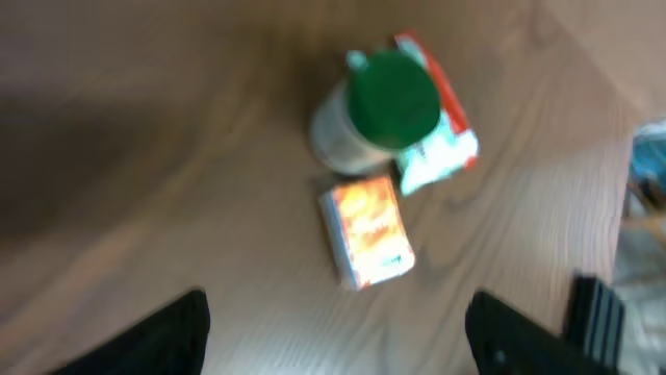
* **3D distance between pixel [444, 285] and pixel [491, 183] (cm):** 13.0
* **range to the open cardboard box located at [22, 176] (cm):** not in view
* **farthest of pixel [374, 343] and pixel [514, 155]:** pixel [514, 155]
* **measured depth of the white packet located at [442, 141] (cm):** 30.8
